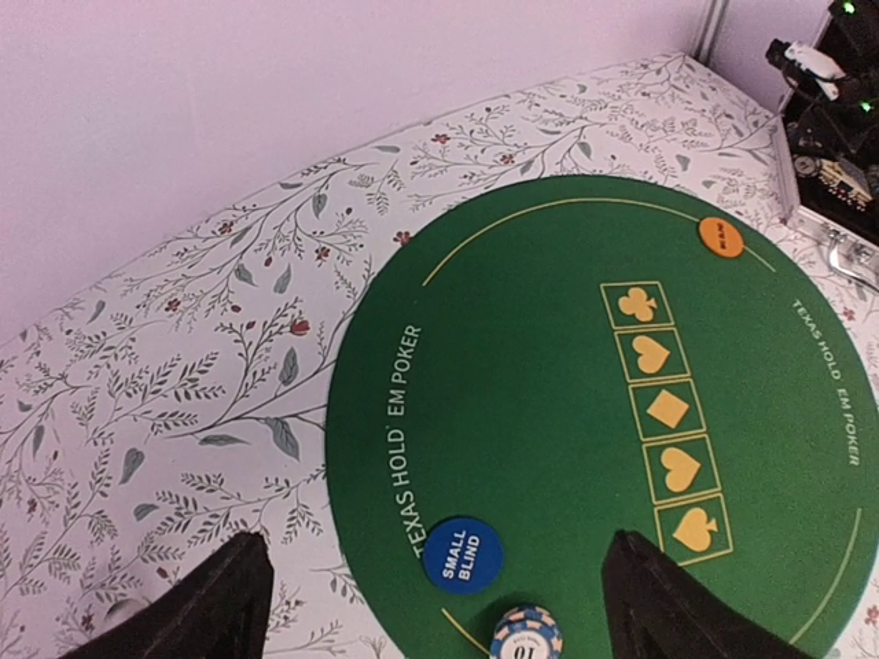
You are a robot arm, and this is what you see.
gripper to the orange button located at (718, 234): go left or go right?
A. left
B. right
B. right

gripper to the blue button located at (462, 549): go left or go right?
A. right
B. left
A. right

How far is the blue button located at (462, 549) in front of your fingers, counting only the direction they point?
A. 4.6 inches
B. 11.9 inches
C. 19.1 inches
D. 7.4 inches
A. 4.6 inches

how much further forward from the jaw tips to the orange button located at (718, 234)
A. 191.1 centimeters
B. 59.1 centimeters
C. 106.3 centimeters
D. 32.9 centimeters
D. 32.9 centimeters

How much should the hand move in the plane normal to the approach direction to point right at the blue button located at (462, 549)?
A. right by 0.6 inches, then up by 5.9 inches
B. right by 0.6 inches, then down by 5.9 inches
B. right by 0.6 inches, then down by 5.9 inches

